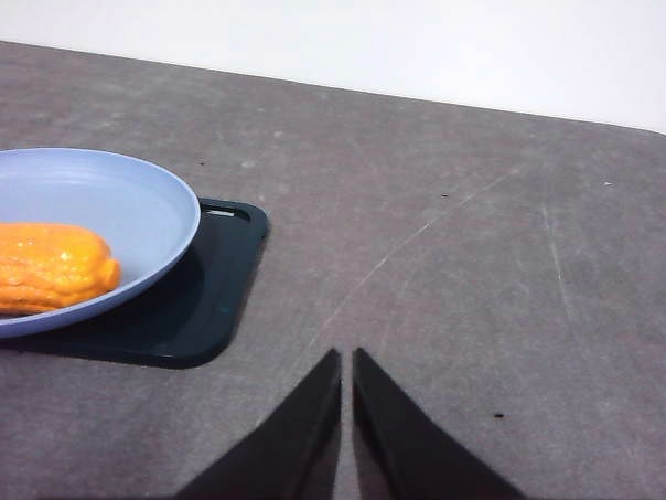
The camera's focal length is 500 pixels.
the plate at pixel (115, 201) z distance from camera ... 372 mm
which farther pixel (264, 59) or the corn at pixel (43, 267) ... pixel (264, 59)
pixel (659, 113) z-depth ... 679 mm
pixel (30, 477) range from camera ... 209 mm
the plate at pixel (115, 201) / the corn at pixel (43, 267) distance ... 137 mm
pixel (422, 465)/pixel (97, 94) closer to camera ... pixel (422, 465)
